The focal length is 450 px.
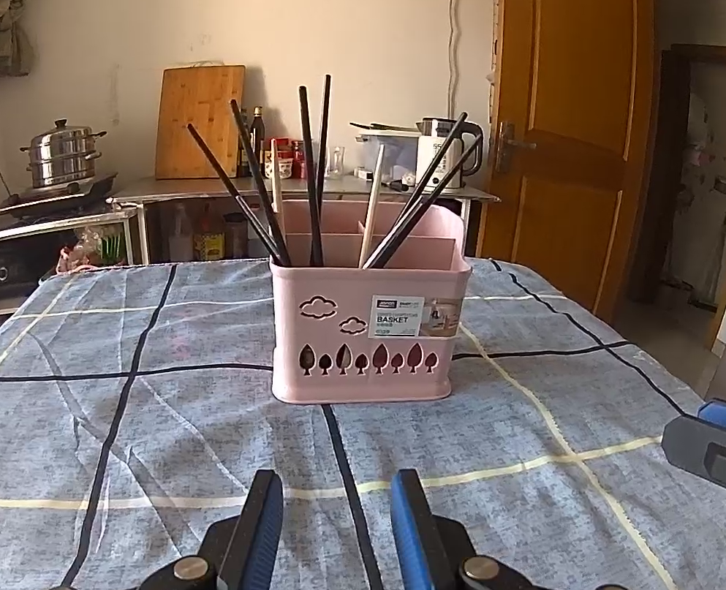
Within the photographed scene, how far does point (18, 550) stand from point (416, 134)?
5.056ft

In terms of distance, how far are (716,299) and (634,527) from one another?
413.4 cm

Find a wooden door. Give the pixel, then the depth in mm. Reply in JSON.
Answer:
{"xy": [564, 96], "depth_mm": 1444}

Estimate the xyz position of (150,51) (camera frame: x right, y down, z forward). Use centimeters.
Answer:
(-77.7, -96.9, 140.2)

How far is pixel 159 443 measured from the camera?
0.272 m

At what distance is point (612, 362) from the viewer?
434 millimetres

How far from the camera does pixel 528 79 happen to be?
4.602 ft

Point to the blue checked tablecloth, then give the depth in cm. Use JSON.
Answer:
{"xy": [168, 439], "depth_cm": 27.5}

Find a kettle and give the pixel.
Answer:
(448, 151)

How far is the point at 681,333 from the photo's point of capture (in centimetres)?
248.6

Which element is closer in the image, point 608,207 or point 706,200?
point 608,207

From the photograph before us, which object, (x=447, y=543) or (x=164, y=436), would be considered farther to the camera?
(x=164, y=436)

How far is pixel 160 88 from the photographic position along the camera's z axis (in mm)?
1464

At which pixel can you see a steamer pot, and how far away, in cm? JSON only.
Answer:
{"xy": [63, 154], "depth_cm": 116.8}

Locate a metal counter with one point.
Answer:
(301, 191)

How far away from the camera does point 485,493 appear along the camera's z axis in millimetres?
258

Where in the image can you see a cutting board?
(199, 121)

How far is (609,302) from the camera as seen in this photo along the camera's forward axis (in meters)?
1.846

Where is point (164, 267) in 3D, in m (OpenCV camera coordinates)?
(-0.289, -0.048, 0.614)

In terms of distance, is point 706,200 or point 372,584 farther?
point 706,200

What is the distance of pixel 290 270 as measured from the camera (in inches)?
12.08

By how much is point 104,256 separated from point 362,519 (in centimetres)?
129.4

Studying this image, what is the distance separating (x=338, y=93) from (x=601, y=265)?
4.242 feet
